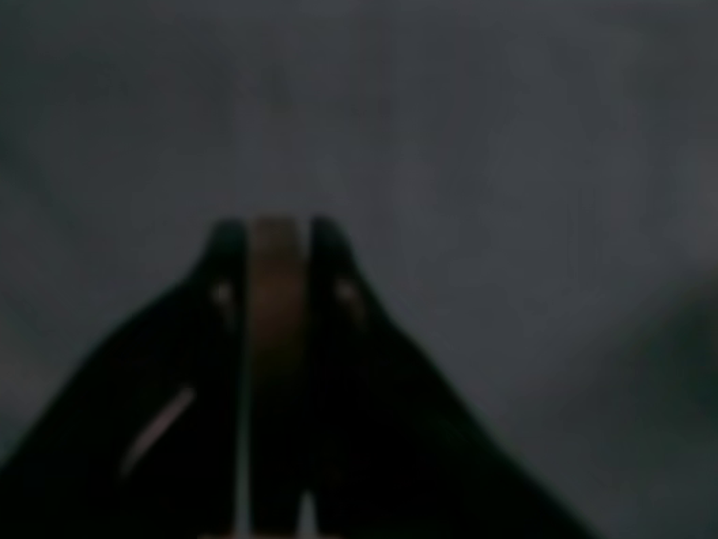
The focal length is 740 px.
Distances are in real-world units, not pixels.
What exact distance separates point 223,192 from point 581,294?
9.9 centimetres

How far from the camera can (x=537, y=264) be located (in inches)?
8.04

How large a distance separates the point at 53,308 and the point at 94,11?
73 mm

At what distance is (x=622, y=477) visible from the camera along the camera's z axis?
8.19 inches

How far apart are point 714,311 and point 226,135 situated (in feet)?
0.47

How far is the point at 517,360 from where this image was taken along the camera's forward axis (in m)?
0.20

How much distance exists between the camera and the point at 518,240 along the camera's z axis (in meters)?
0.20

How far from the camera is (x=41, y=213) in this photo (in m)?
0.17

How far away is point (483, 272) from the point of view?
0.20 m

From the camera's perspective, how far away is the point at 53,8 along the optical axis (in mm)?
178

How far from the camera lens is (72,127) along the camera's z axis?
177mm

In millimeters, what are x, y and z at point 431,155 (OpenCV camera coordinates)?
(18, -29, 199)

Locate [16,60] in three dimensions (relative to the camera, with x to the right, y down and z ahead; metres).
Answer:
(-0.083, -0.050, 0.175)

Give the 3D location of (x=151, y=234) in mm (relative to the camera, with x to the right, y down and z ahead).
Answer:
(-52, -8, 181)

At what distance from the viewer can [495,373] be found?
201 mm

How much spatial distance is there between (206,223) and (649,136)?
0.12m

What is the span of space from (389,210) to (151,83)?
0.07 m

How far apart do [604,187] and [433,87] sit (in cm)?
5.4
